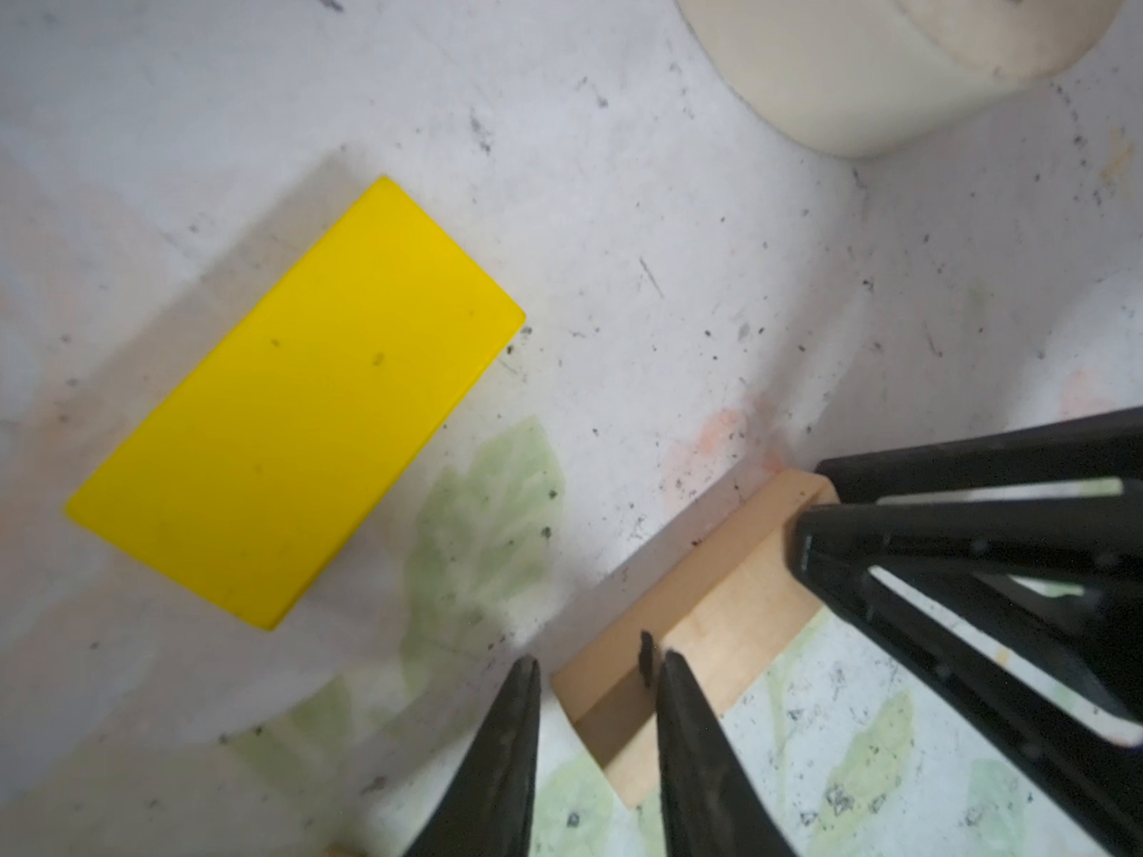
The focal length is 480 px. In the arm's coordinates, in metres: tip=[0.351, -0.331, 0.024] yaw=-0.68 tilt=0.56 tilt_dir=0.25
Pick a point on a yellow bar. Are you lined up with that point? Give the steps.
Yellow bar: pixel (294, 404)
Where the gripper would land: (593, 686)
Offset right in the picture ~ -0.049 m
Offset up in the picture ~ 0.052 m
Picture right, in the arm's axes = (cos(yaw), sin(yaw)) = (cos(-0.68), sin(-0.68)) = (0.778, -0.629)
Picture up, in the arm's axes = (-sin(yaw), cos(yaw)) = (0.629, 0.778)
Move = offset right * picture right + offset up * picture up = -0.049 * (0.778, -0.629) + 0.052 * (0.629, 0.778) = (-0.005, 0.071) m
Target = tip + move = (0.351, -0.331) + (-0.005, 0.071) = (0.346, -0.260) m
Distance to move = sqrt((-0.005)**2 + 0.071**2) = 0.071 m
Lined up (within 0.02 m)? 0.071 >= 0.02, so no
